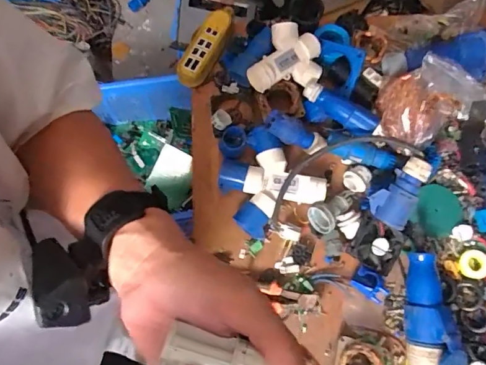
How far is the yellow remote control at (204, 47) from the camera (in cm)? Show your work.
Opposite edges: (228, 7), (184, 85)
Actual size across the view ≈ 18.4 cm
Size in the image = √((228 - 184)² + (85 - 7)²) = 90 px
Focal length ≈ 420 px
Depth = focal length × actual size / size in the image = 420 × 18.4 / 90 = 85.9 cm
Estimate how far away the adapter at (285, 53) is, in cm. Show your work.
Opposite edges: (247, 70), (321, 70)
Actual size across the view ≈ 14.0 cm
Size in the image = 321 - 247 = 74 px
Depth = focal length × actual size / size in the image = 420 × 14.0 / 74 = 79.5 cm
